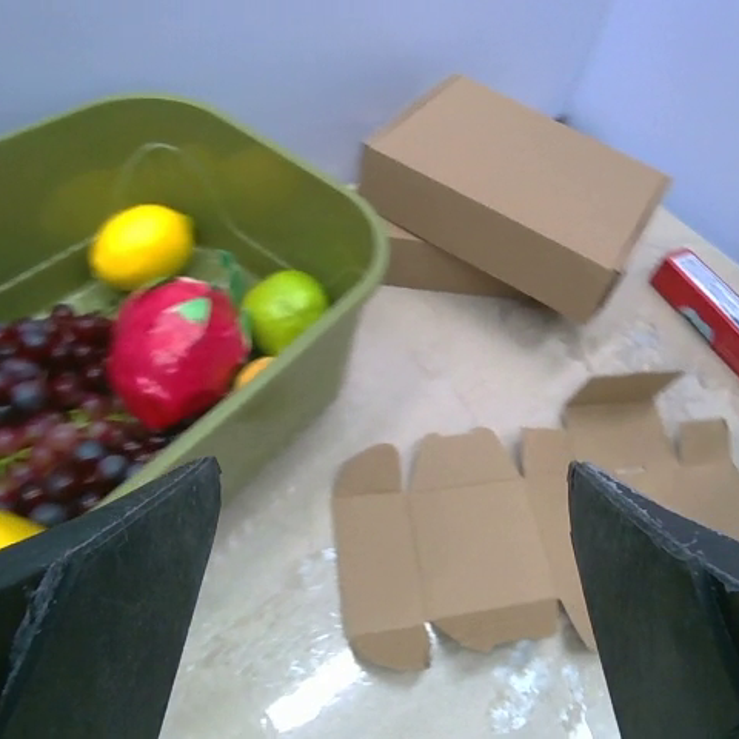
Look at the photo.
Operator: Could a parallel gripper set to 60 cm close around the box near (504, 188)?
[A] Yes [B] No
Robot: A
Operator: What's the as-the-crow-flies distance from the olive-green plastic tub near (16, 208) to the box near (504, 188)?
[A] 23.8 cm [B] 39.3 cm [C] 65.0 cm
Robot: B
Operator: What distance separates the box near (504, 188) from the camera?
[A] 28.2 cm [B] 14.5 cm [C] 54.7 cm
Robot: C
